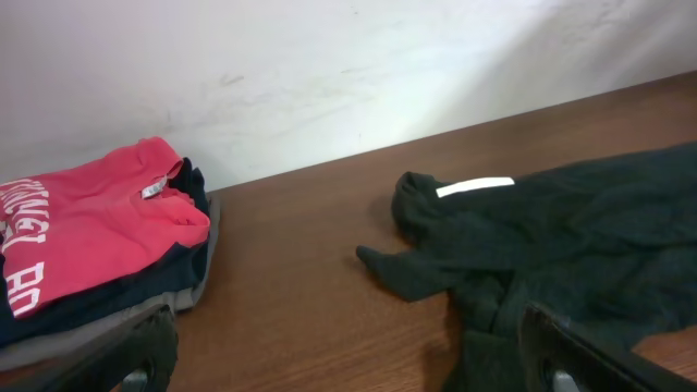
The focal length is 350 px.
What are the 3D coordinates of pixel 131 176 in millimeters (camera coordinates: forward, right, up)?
(454, -283, 26)

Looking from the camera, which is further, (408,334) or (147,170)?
(147,170)

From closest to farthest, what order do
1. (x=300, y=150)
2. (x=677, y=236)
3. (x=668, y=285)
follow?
(x=668, y=285) → (x=677, y=236) → (x=300, y=150)

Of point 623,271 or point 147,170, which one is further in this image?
point 147,170

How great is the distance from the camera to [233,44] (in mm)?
522

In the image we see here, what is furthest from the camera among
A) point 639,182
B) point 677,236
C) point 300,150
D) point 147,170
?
point 300,150

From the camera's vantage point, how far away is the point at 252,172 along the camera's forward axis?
0.620m

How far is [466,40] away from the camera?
23.15 inches

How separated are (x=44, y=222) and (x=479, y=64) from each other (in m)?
0.648

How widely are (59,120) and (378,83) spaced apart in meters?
0.491

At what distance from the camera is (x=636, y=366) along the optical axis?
0.061 metres

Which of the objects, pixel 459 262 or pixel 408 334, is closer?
pixel 408 334

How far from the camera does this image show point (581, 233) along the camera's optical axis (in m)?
0.340

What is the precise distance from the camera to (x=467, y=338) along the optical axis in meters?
0.265

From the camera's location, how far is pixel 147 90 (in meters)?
0.527

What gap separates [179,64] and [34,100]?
0.687 ft

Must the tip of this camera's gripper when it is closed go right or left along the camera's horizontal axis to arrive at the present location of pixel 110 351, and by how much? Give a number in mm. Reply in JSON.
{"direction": "left", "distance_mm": 47}

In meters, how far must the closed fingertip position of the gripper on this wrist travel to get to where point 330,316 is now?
0.243

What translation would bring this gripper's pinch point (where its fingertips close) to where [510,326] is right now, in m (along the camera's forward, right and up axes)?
(0.165, 0.119, -0.062)

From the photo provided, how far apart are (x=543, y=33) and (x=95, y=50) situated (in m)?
0.708

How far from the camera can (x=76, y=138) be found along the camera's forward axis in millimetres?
537

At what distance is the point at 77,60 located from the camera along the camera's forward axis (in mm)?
491

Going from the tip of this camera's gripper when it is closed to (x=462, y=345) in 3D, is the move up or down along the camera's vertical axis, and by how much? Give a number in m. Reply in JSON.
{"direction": "down", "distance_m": 0.080}

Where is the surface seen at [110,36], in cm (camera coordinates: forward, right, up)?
(48.6, -33.3, 22.3)

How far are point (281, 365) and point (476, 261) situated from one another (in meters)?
0.191

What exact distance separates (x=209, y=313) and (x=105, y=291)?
4.00 inches

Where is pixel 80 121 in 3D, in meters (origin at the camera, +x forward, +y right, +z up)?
(0.527, -0.407, 0.114)
